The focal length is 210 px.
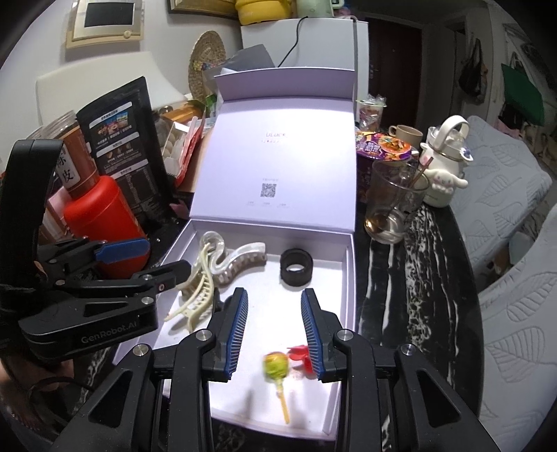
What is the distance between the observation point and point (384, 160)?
10.92 inches

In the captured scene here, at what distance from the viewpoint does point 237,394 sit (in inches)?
6.92

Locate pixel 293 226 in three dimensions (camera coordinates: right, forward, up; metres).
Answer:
(0.024, 0.257, 0.013)

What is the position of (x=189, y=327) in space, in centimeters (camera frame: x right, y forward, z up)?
(-9.9, 21.9, -10.5)

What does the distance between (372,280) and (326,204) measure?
0.12 m

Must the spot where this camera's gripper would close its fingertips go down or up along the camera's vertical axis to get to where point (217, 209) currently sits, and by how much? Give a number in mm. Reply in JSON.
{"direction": "up", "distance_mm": 75}

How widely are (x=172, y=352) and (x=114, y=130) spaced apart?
344 millimetres

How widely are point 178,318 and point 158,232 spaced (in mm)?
190

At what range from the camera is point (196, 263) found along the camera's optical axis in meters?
0.26

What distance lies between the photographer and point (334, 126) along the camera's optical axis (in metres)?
0.27

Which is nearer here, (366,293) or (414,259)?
(366,293)

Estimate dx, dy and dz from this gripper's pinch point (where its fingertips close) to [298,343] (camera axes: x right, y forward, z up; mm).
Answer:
(26, 83, -79)

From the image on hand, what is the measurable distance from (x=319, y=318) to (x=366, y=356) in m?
0.03

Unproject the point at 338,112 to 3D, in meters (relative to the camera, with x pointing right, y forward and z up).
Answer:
(0.097, 0.273, 0.189)

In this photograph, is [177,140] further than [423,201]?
No

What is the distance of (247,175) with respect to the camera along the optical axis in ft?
0.92

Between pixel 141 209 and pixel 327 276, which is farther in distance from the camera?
pixel 141 209

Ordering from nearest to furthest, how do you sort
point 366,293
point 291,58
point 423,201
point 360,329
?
point 360,329, point 366,293, point 423,201, point 291,58

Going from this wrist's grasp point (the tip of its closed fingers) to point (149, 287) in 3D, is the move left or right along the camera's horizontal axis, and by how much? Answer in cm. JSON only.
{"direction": "left", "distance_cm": 7.8}

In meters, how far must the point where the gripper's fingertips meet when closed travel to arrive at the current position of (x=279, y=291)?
0.14

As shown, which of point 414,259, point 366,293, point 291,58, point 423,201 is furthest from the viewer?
point 291,58

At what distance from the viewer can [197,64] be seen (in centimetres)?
37.4

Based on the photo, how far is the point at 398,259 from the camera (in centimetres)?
27.8

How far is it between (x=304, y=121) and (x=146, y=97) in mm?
244

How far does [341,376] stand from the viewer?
2.55 inches

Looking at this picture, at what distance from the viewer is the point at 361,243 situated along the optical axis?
1.007 feet

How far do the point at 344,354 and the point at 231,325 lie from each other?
0.159ft
